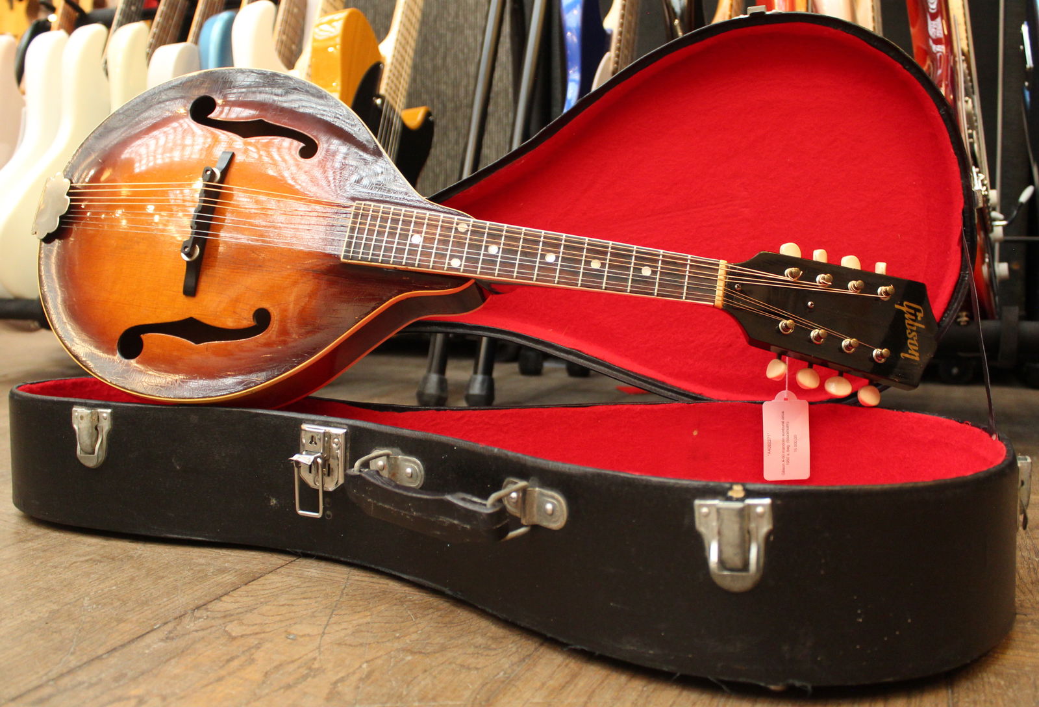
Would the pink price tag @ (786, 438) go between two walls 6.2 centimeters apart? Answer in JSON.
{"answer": true}

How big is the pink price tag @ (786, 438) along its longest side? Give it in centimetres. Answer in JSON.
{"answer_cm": 6.9}

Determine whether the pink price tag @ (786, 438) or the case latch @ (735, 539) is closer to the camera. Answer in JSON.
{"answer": "case latch"}

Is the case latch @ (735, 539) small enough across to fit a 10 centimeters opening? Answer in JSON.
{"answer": true}

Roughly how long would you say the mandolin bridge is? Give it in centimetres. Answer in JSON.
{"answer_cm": 11.7}

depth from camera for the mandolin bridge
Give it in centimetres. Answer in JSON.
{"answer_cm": 75.7}

